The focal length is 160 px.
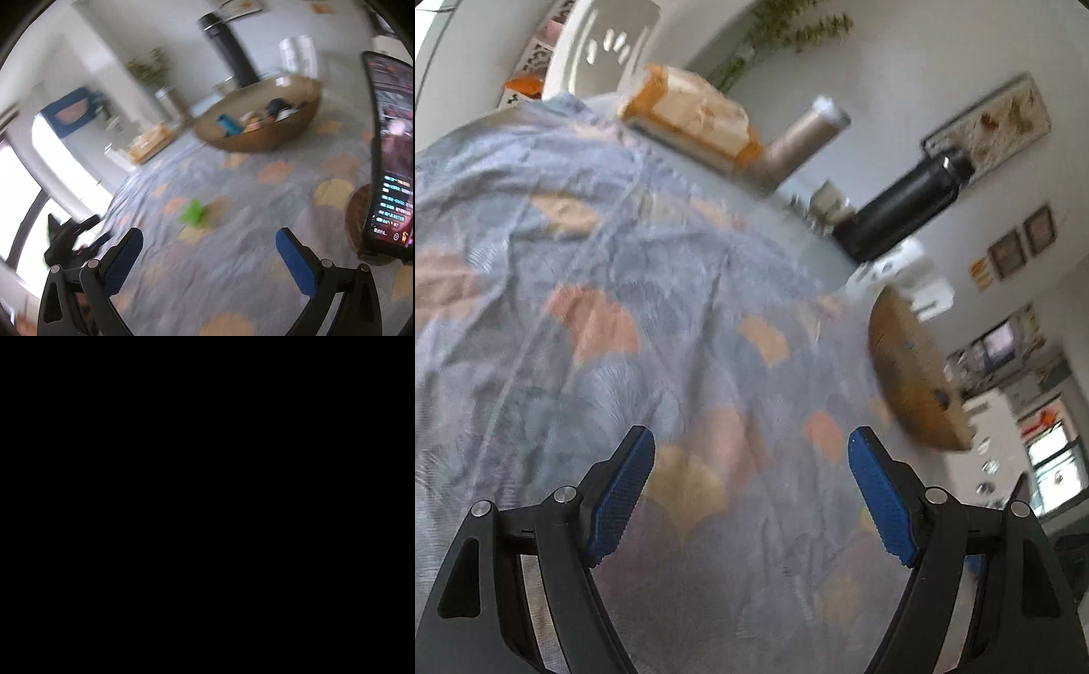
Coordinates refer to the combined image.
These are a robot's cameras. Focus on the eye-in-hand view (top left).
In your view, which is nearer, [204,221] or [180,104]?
[204,221]

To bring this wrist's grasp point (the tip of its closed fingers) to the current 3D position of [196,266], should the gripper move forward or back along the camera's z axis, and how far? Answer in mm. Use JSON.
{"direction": "forward", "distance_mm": 52}

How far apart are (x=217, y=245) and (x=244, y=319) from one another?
0.10 meters

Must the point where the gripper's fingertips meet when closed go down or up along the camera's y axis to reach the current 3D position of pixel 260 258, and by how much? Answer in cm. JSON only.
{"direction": "down", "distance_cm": 4.2}

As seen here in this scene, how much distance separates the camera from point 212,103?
2.392 ft

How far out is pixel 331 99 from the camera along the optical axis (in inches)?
9.98

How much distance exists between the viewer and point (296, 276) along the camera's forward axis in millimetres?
70

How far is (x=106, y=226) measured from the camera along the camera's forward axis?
420mm

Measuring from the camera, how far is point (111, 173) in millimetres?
1113

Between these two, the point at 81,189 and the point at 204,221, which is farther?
the point at 81,189

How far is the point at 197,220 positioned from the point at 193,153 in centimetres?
22.0

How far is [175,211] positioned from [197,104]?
84.4 centimetres

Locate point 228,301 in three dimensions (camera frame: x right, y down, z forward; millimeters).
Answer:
(21, 121, 129)

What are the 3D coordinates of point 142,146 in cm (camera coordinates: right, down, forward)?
(-26.3, -15.0, 58.6)

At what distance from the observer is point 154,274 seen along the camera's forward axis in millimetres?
202

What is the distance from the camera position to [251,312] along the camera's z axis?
11.1 cm

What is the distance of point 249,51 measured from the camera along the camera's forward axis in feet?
2.44

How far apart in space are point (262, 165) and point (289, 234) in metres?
0.17

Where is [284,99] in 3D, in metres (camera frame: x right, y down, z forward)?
(0.177, -0.194, 0.298)

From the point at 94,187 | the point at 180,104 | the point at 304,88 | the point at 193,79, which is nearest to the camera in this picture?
the point at 304,88

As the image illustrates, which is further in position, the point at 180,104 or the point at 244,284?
the point at 180,104

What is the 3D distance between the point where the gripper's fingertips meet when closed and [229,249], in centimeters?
6.6

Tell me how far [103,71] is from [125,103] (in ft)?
1.06

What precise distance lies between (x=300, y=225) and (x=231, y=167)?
16.3cm

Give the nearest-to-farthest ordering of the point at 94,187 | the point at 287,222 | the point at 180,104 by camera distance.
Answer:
the point at 287,222
the point at 180,104
the point at 94,187

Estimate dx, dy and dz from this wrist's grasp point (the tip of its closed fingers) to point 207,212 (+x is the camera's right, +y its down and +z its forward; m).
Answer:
(-0.002, 0.007, 0.109)

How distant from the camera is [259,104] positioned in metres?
0.35
